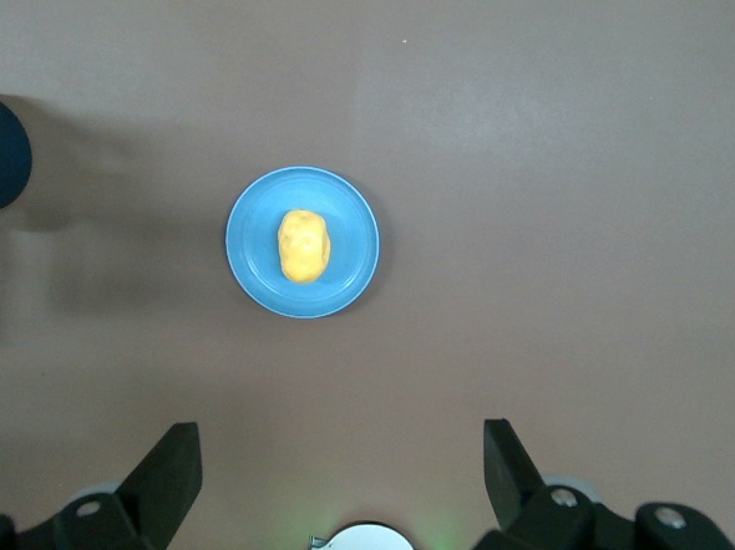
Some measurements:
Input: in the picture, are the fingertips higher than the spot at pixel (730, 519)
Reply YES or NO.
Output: YES.
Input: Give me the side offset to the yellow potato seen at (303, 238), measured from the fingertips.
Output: Looks like 7.1 centimeters left.
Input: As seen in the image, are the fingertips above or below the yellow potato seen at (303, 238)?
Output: The fingertips appear below the yellow potato seen at (303, 238) in the image.
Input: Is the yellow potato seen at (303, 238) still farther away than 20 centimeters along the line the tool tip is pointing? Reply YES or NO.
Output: YES
